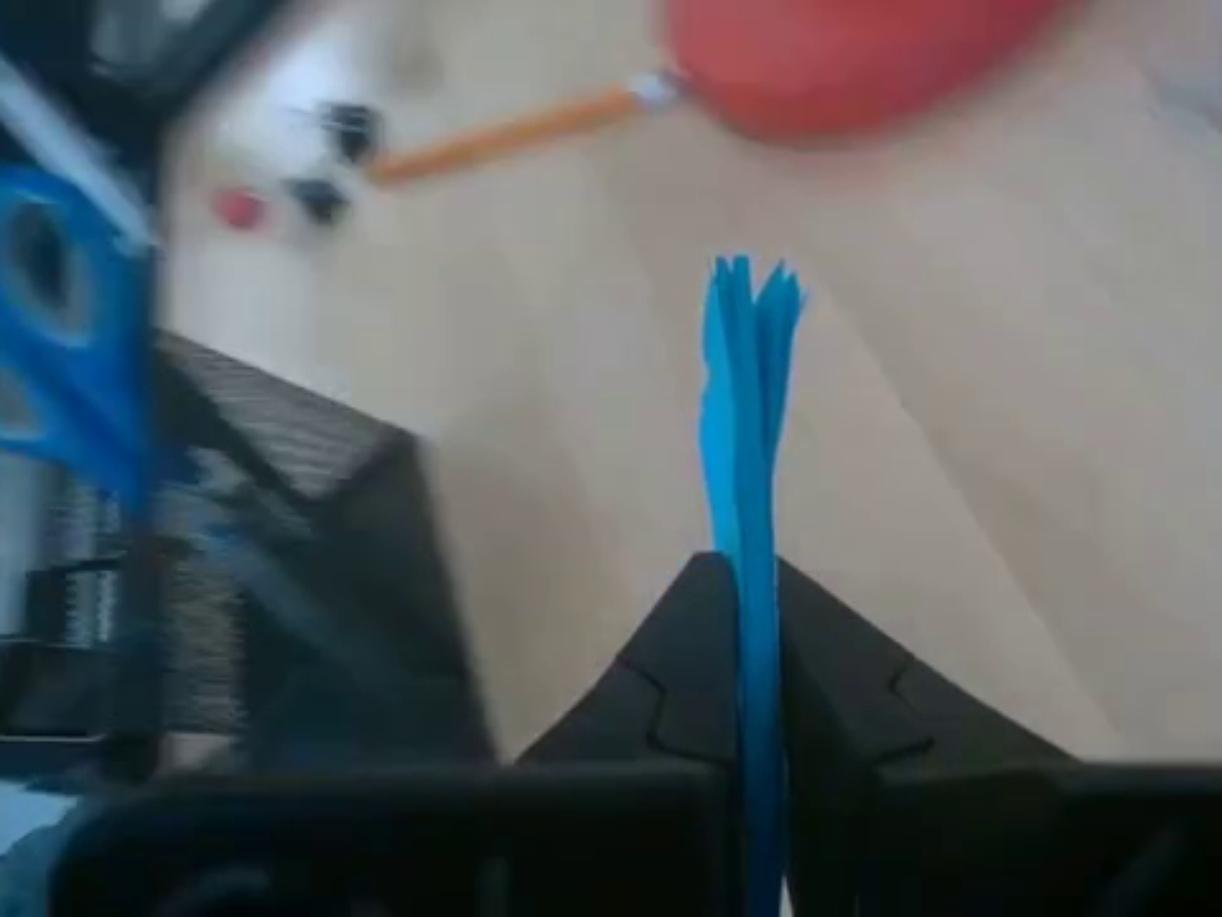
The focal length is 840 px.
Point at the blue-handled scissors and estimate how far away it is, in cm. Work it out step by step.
Location: (1, 284)
Edge pixels: (5, 169), (5, 447)
Size in pixels = 447 − 169 = 278 px
True size ≈ 7.5 cm
Depth = focal length × true size ÷ size in pixels = 840 × 7.5 ÷ 278 = 22.7 cm
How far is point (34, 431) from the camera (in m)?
0.228
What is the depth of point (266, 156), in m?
0.484
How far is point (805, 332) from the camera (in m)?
0.233
